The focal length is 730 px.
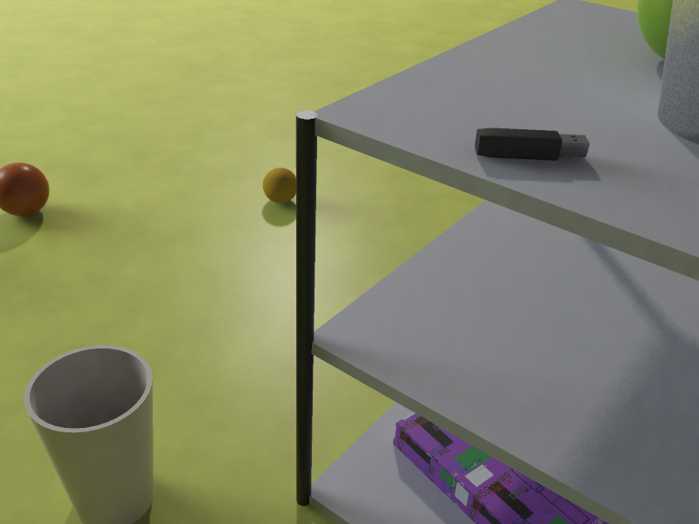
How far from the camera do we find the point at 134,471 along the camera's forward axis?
448mm

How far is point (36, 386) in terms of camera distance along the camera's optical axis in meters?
0.436

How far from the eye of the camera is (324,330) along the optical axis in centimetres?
42.2

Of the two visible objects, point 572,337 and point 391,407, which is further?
point 391,407

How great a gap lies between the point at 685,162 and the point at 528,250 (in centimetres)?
19.3

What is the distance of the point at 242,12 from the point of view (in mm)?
1420

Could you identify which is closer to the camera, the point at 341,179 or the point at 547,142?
the point at 547,142

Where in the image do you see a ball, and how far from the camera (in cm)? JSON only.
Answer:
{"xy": [280, 185], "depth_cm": 79.8}

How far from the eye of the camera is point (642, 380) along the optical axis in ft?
1.307

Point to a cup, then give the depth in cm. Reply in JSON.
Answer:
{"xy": [105, 451], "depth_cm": 42.0}

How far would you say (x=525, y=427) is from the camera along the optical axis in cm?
36.6

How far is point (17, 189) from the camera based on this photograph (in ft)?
2.440

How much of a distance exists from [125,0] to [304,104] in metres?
0.624

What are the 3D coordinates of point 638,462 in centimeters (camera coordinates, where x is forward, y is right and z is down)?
(35.1, 13.9, 9.7)

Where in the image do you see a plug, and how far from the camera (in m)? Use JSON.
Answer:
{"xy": [529, 144], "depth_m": 0.303}

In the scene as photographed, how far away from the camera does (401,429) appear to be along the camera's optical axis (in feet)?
1.690

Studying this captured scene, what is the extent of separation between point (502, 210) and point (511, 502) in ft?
0.684

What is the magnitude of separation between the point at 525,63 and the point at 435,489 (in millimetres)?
286

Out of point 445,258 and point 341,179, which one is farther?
point 341,179

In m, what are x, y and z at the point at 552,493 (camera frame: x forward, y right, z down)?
(0.474, 0.132, 0.151)
